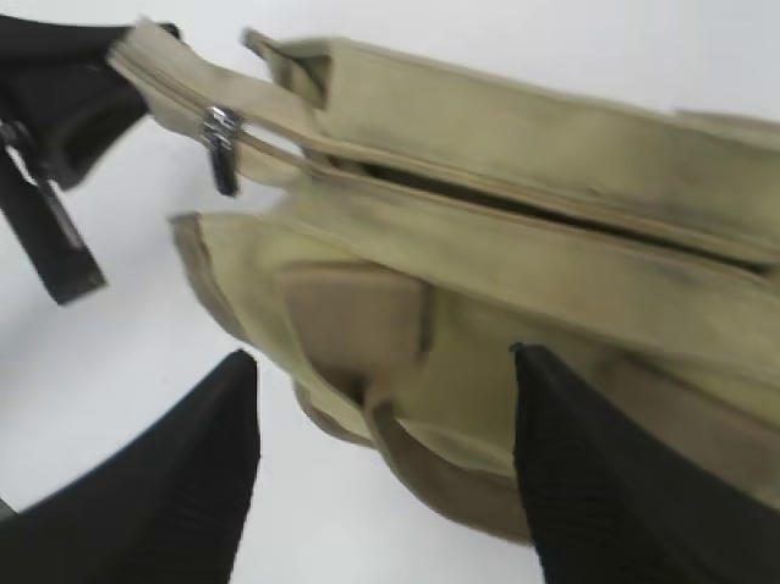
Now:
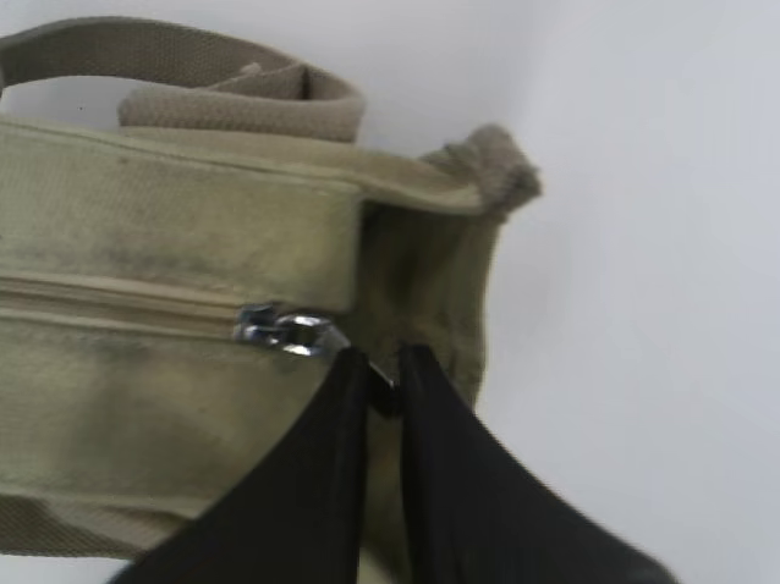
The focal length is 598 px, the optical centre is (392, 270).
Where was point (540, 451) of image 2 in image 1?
out of view
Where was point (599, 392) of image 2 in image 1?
out of view
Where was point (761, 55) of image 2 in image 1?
out of view
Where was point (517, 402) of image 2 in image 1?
out of view
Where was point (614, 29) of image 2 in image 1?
out of view
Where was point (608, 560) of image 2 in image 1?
on the gripper
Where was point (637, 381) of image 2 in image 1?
out of view
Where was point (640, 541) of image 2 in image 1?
out of view
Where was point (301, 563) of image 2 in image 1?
on the gripper
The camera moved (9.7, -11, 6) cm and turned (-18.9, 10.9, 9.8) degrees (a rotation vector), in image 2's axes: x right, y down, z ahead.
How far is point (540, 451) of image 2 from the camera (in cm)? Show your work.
In image 1: out of view, so can't triangulate
Estimated depth ≈ 30.8 cm
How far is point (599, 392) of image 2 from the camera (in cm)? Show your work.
In image 1: out of view, so can't triangulate
Estimated depth ≈ 30.6 cm
